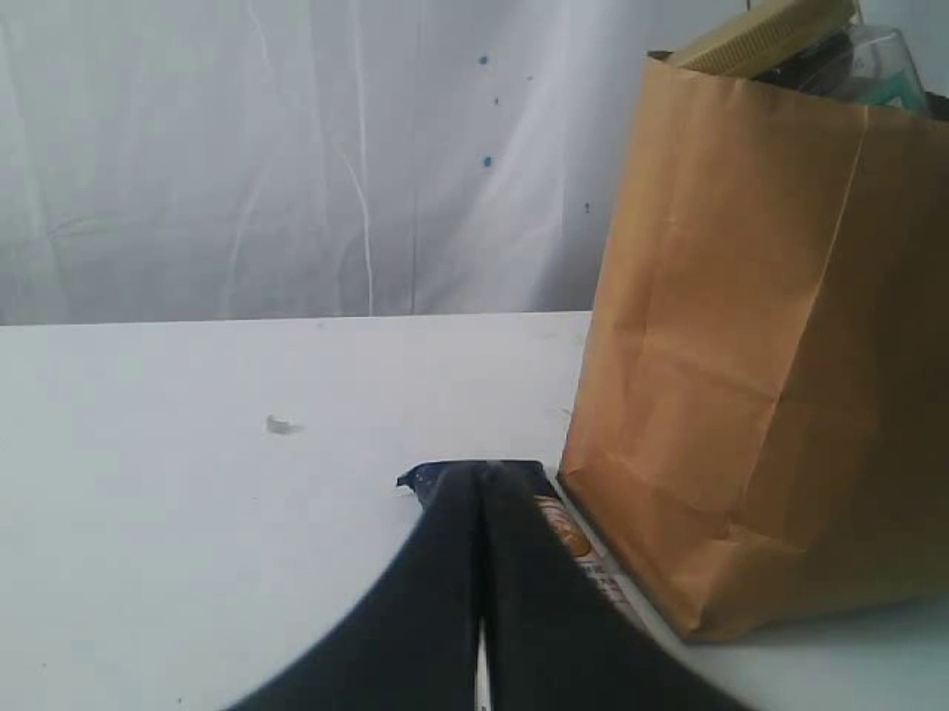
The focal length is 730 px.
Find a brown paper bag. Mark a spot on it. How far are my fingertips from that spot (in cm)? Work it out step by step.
Where the fingertips would meet: at (482, 517), depth ≈ 12.0 cm
Brown paper bag: at (756, 458), depth ≈ 33.2 cm
Ahead = object depth − fingertip depth = 33.2 − 12.0 = 21.2 cm
Right of the fingertips ≈ 12.7 cm
Down from the fingertips ≈ 2.9 cm
Distance = √(ahead² + right² + down²) = √(21.2² + 12.7² + 2.9²) = 24.9 cm
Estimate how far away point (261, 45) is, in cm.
69.3
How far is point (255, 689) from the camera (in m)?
0.330
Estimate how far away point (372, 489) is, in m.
0.477
